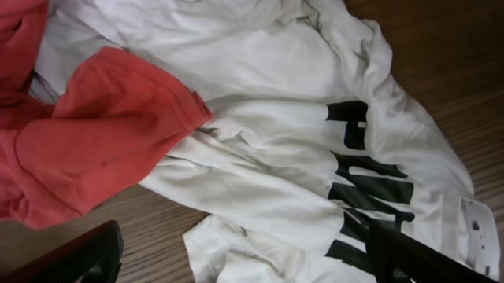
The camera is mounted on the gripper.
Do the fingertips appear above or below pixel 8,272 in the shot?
Above.
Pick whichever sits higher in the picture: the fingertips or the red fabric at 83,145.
The red fabric at 83,145.
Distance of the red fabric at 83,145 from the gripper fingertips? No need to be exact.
15 centimetres.
